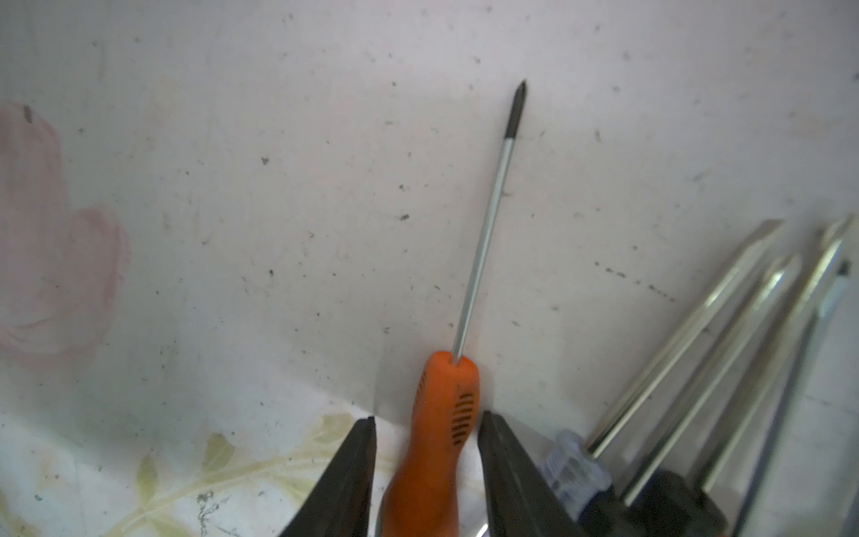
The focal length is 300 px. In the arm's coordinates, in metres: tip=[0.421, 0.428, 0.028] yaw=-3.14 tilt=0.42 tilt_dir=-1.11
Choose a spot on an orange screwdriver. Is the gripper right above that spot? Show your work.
Orange screwdriver: pixel (441, 419)
Spot straight below the gripper: (426, 436)
Error right in the picture ≈ 0.006 m
Error up in the picture ≈ 0.010 m
Picture right, in the arm's axes = (cos(yaw), sin(yaw)) = (cos(-3.14), sin(-3.14)) = (-1.000, -0.002)
Picture up, in the arm's axes = (-sin(yaw), cos(yaw)) = (0.002, -1.000)
Move = error right * picture right + error up * picture up = 0.006 * (-1.000, -0.002) + 0.010 * (0.002, -1.000) = (-0.006, -0.010) m
Target = tip + move = (0.421, 0.428) + (-0.006, -0.010) = (0.415, 0.418) m
Distance to move = sqrt((-0.006)^2 + (-0.010)^2) = 0.012 m
Lined up (within 0.02 m)? 0.012 < 0.02, so yes
